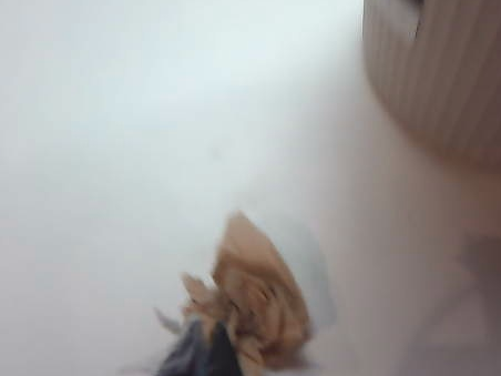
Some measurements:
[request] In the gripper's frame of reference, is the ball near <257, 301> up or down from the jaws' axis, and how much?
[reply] It's 93 mm down in the gripper's frame.
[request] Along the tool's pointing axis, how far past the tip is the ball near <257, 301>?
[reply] The ball near <257, 301> is 97 mm ahead.
